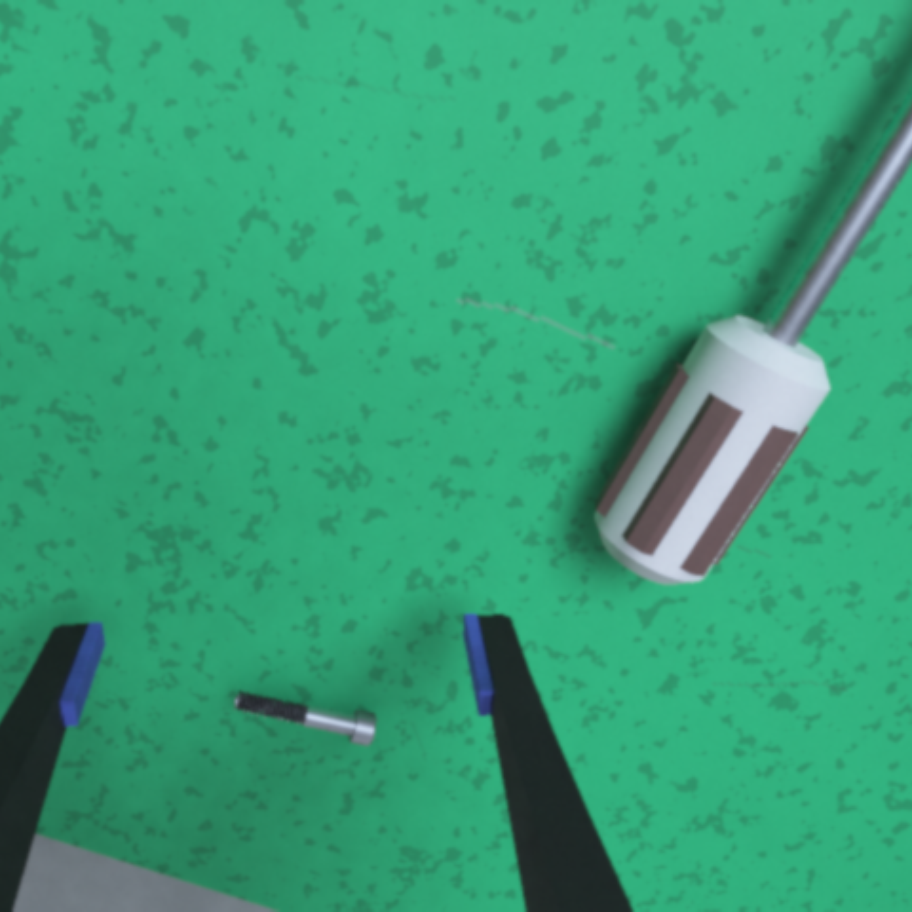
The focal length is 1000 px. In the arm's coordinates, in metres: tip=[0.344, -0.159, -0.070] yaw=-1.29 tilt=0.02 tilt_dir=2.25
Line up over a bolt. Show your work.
Bolt: pixel (312, 717)
Spot straight below the gripper: (290, 565)
Gap right in the image: about 0.003 m
Gap up in the image: about -0.030 m
Image right, in the arm's axes = (cos(yaw), sin(yaw)) = (cos(-1.29), sin(-1.29)) = (0.277, -0.961)
Image up, in the arm's axes = (-sin(yaw), cos(yaw)) = (0.961, 0.277)
Move = gap right * image right + gap up * image up = 0.003 * (0.277, -0.961) + (-0.030) * (0.961, 0.277) = (-0.028, -0.011) m
Goal = tip + move = (0.344, -0.159) + (-0.028, -0.011) = (0.316, -0.170) m
Length of the move = sqrt((-0.028)^2 + (-0.011)^2) = 0.030 m
Lined up before the move (within 0.02 m)? 0.030 >= 0.02, so no
